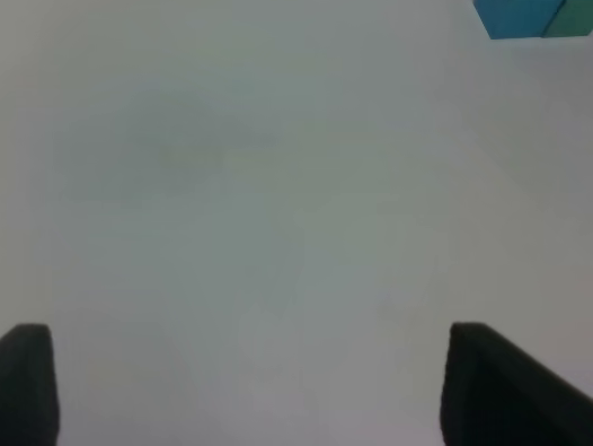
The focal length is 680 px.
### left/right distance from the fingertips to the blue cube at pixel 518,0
17.7 cm to the right.

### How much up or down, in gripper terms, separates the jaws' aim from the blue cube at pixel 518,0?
0.8 cm up.

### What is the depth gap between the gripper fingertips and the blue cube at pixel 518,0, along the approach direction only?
34.6 cm.

